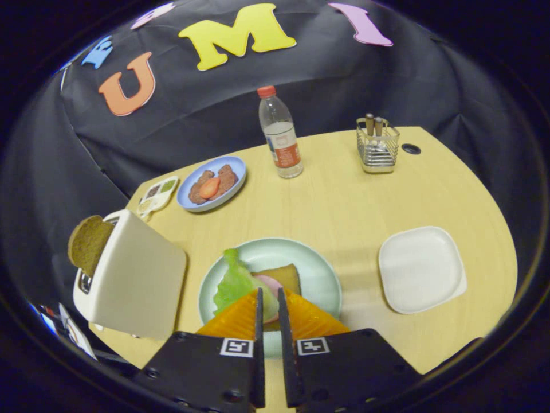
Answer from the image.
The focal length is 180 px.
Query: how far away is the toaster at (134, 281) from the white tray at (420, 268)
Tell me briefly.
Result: I'd say 417 mm.
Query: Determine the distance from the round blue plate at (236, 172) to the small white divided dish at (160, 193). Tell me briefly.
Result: Around 287 mm.
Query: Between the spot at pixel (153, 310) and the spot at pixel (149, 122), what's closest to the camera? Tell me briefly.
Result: The spot at pixel (153, 310) sits closer.
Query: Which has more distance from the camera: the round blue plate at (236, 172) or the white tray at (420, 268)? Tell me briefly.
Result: The round blue plate, it's more distant.
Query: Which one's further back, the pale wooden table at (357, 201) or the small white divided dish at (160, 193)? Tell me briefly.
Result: The small white divided dish lies farther out.
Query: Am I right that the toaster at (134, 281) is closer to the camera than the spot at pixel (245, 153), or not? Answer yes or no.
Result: Yes
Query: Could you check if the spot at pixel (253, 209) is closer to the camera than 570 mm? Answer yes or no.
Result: Yes
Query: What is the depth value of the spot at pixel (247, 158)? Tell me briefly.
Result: Roughly 545 mm.
